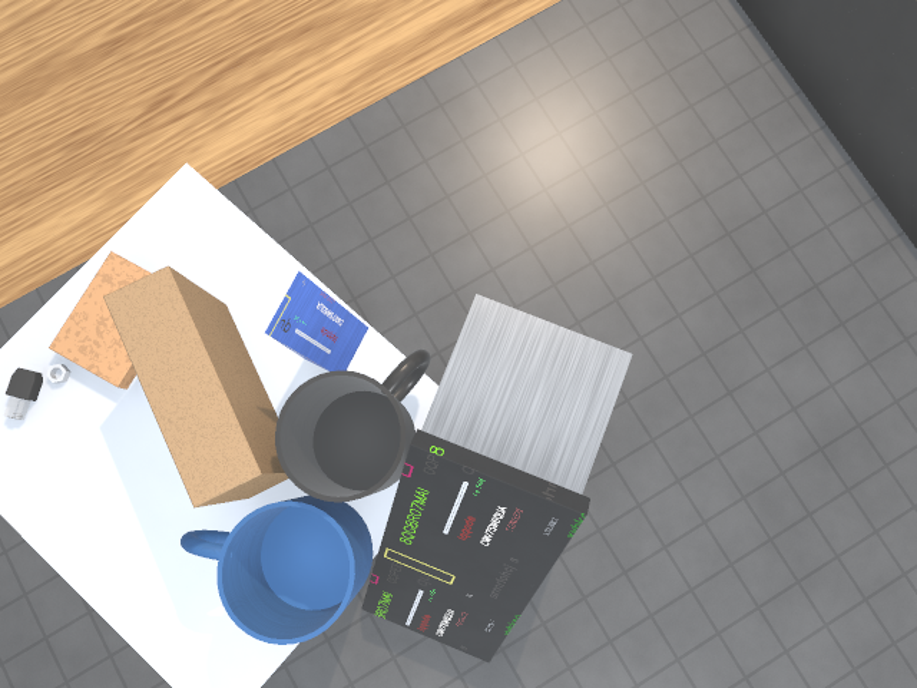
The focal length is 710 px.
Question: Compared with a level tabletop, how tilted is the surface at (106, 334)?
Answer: about 0°

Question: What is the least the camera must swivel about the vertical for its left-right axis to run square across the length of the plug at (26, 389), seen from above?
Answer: about 15°

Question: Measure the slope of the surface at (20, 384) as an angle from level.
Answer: about 0°

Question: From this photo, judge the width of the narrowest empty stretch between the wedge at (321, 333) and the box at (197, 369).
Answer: about 3.5 cm

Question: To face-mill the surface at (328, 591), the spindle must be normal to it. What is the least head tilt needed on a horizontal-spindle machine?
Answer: about 90°

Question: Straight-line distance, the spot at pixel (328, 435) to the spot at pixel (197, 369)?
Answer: about 12.6 cm

